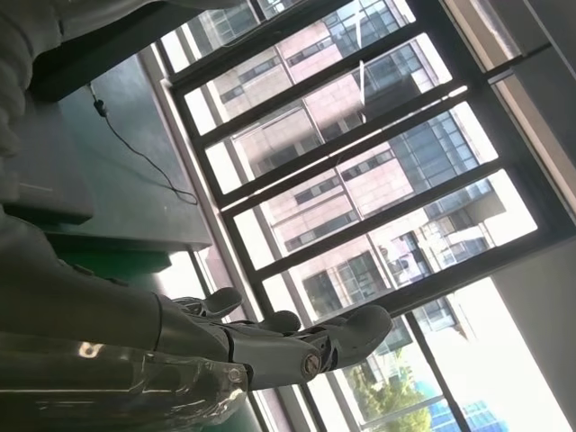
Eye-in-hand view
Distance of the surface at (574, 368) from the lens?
2.66 m.
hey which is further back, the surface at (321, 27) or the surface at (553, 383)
The surface at (321, 27).
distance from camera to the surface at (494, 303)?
2.88 m.
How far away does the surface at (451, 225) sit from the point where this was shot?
2.99 m.
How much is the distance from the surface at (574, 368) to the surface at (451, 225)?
1.27 m.
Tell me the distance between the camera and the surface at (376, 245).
3.13 m.
